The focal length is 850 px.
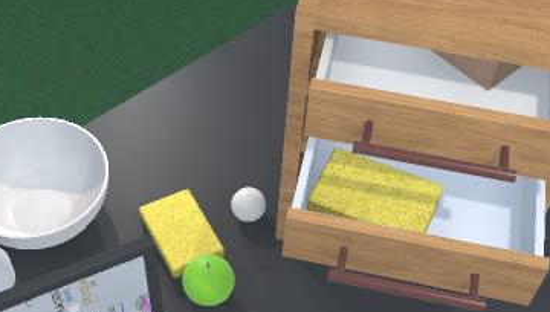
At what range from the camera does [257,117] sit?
117.6 cm

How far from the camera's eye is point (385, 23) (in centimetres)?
76.4

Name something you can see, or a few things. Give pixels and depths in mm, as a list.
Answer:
- sponge (373, 193): 819 mm
- bowl (32, 182): 1077 mm

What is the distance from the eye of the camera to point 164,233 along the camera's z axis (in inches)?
40.01

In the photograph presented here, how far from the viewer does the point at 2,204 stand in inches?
41.41

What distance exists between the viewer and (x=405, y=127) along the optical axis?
2.471 ft
